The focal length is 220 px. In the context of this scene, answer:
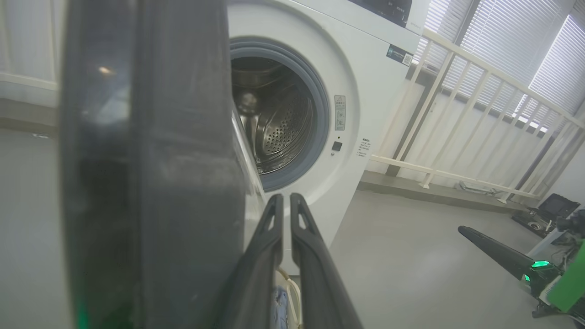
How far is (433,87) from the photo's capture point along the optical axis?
1500mm

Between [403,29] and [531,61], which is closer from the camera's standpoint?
[403,29]

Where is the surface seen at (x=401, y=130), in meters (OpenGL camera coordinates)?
(0.796, 0.338, -1.659)

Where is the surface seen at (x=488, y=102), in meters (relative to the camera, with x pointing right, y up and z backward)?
(1.429, 0.540, -1.601)

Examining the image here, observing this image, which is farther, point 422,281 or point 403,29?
point 422,281

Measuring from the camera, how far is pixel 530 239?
165.3 cm

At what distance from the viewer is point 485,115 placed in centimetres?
165.3

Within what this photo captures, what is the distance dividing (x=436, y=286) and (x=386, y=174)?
3.626 ft

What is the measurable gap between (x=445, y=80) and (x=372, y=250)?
4.217ft

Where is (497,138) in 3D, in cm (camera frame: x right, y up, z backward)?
(164.5, 30.1, -176.7)

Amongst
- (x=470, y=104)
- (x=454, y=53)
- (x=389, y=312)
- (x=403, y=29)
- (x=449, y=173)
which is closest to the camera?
(x=403, y=29)

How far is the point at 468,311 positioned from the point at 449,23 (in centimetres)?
162.7

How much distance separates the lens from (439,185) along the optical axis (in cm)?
192.1

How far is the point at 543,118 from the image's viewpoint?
5.711 ft

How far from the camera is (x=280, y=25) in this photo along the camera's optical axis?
0.421 metres

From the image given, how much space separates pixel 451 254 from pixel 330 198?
978mm

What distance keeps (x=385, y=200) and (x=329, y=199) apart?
1.109 metres

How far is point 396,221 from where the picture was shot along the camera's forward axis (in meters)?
1.332

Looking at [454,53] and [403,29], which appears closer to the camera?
[403,29]

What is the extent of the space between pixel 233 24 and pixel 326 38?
0.178m

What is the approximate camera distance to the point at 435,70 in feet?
4.803

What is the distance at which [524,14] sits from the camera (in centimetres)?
144.7

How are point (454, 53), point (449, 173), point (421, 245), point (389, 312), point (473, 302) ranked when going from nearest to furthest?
point (389, 312) → point (473, 302) → point (421, 245) → point (454, 53) → point (449, 173)
